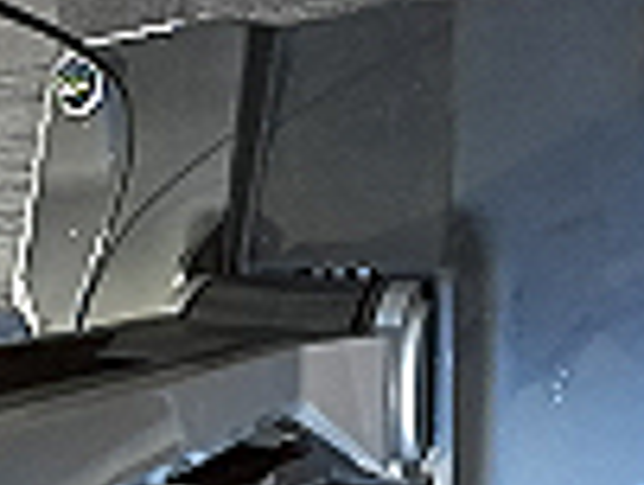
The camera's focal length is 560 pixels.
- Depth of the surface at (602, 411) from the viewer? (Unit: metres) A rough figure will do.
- 0.34 metres or so.
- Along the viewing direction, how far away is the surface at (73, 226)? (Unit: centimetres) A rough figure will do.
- That's 54 centimetres.
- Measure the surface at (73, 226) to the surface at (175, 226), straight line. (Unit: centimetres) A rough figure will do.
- The distance is about 12 centimetres.
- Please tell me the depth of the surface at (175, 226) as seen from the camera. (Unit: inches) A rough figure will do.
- About 19 inches from the camera.
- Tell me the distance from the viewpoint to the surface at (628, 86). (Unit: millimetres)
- It's 368 millimetres away.
